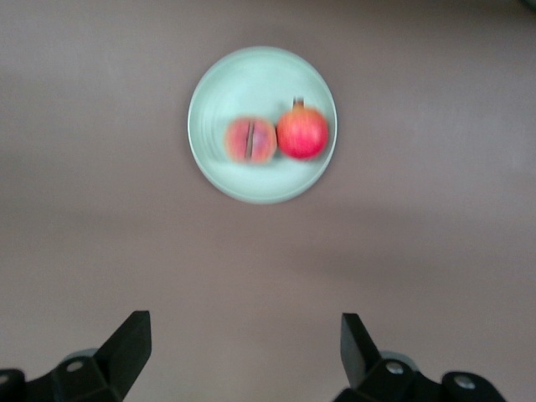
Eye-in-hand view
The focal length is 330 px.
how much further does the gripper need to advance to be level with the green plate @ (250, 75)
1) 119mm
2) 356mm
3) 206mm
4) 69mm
2
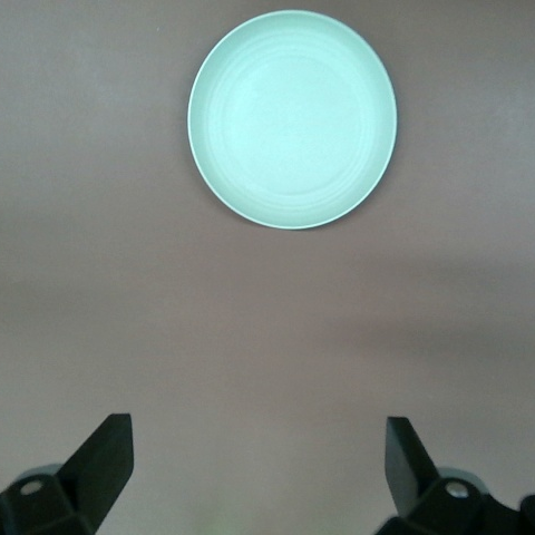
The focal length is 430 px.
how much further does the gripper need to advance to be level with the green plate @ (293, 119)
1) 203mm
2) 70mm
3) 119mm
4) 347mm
4
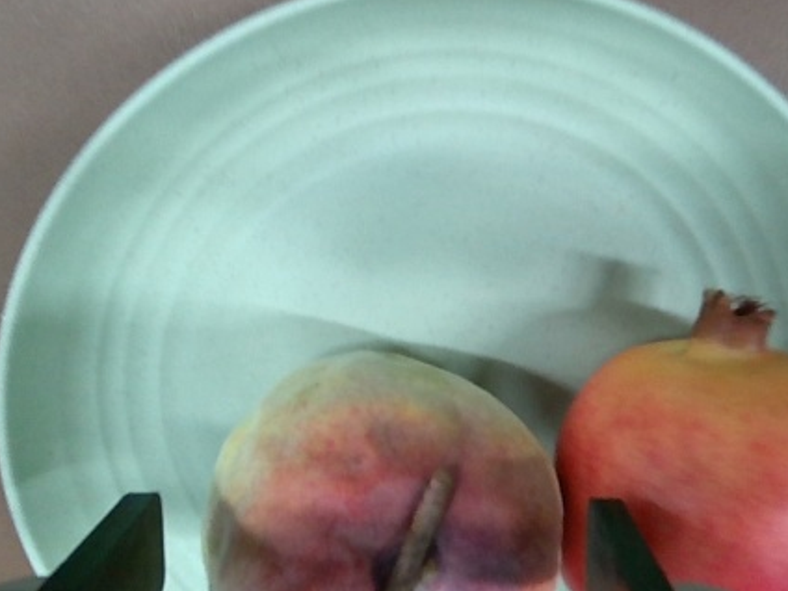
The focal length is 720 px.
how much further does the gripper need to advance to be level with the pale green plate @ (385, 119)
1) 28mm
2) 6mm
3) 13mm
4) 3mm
1
